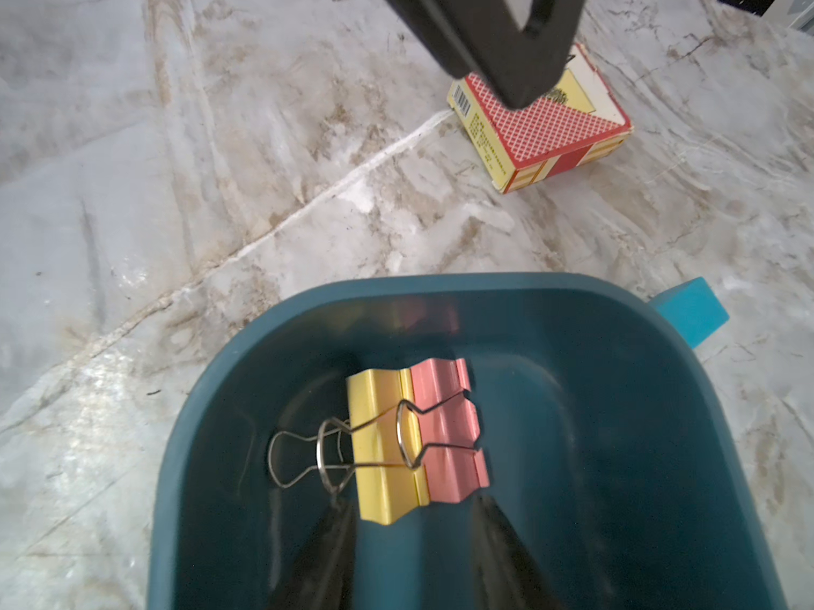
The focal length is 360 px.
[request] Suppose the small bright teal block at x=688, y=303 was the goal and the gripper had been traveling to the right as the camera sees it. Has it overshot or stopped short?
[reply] Stopped short
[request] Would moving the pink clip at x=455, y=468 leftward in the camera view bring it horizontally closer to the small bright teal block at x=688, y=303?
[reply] No
